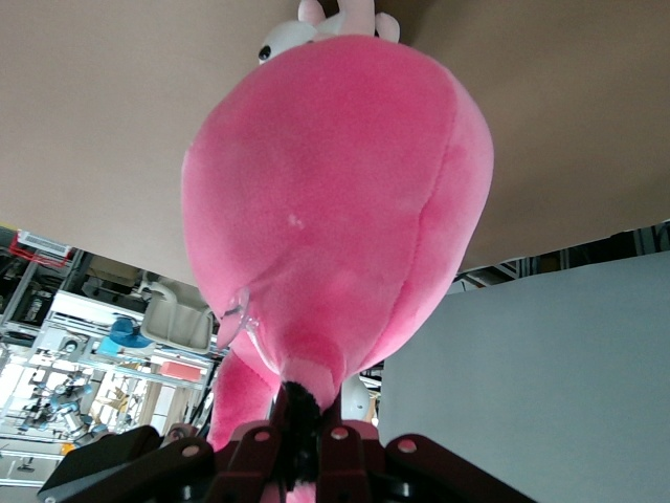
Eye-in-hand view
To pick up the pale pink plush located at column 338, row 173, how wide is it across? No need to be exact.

5 inches

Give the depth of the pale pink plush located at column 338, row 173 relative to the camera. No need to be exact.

6 inches

